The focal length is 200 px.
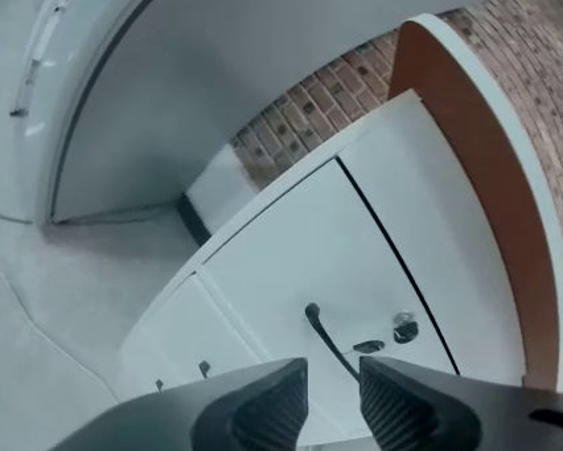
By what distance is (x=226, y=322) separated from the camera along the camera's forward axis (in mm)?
212

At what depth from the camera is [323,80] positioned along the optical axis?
2.051 feet

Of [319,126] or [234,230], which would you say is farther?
[319,126]

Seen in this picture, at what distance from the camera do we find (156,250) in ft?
2.199

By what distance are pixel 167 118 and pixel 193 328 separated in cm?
47.6

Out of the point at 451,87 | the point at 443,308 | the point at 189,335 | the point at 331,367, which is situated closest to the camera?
the point at 451,87

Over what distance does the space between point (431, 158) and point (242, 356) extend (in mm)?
280

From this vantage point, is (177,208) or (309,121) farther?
(177,208)

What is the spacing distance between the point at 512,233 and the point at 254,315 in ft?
0.781

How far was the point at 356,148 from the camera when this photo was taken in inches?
5.58

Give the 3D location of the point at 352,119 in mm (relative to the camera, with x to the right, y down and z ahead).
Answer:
(217, -361, 607)

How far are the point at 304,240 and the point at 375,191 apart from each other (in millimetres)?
70

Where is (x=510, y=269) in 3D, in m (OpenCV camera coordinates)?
(0.182, 0.028, 0.090)

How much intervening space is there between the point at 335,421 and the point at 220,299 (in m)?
0.223

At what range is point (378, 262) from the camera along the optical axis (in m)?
0.142

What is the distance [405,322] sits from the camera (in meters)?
0.135

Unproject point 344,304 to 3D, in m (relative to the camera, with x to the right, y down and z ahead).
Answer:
(0.053, 0.069, 0.157)

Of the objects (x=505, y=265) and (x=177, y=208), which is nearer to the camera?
(x=505, y=265)

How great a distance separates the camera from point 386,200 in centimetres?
13.6

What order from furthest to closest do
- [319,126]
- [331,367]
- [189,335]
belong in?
1. [319,126]
2. [189,335]
3. [331,367]

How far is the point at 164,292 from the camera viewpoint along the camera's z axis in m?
0.251

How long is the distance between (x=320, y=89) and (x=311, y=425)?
0.882 meters

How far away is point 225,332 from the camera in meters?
0.216
